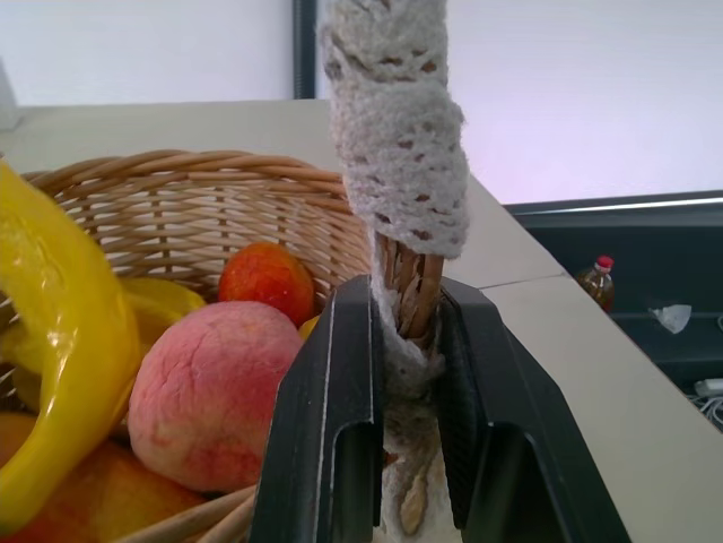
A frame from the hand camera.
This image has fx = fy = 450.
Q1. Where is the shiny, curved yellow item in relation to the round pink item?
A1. To its left

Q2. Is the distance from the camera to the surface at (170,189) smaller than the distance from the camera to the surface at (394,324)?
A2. No

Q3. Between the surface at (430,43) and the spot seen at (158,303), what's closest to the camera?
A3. surface at (430,43)

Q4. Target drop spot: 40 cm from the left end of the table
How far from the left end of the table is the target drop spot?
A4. The target drop spot is 40 cm from the left end of the table.

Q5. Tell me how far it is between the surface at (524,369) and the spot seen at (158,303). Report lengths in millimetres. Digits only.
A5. 177

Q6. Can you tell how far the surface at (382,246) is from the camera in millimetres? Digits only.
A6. 70

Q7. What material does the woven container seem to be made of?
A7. Wicker

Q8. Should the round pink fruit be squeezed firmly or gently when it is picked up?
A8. Gently

